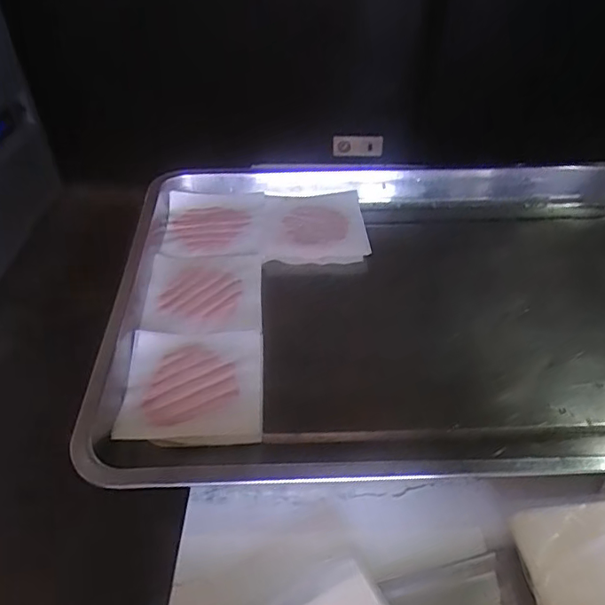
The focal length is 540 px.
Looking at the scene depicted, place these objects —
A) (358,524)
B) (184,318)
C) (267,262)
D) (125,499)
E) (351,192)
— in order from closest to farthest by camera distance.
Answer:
(358,524), (184,318), (267,262), (351,192), (125,499)

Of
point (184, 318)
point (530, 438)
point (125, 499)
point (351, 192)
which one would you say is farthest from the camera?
point (125, 499)

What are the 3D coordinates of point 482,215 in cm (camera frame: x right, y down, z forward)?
(20.7, -10.1, 62.2)

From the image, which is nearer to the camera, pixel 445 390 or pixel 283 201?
pixel 445 390

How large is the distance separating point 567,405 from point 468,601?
187mm

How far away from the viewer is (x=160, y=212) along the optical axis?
23.32 inches

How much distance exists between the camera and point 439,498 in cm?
38.8

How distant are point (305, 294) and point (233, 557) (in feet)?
0.832

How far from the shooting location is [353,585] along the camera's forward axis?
1.097 ft

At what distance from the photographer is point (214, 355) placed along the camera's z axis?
467mm

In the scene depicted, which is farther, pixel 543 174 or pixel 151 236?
pixel 543 174

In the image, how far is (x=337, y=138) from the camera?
1564 mm

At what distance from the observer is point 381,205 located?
2.106 ft

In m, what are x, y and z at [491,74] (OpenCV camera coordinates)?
(0.553, -0.668, 1.582)

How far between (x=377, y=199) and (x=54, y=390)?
1262 mm

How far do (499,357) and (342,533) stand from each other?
21.9cm

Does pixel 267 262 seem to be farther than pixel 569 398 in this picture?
Yes

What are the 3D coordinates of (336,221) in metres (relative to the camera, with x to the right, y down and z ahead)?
(0.038, -0.089, 0.593)

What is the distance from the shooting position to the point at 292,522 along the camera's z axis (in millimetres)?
379

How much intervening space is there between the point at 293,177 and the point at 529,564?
442 millimetres

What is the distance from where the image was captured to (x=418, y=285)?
547 mm

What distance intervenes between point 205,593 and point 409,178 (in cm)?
47.6

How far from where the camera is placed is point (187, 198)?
0.615 metres
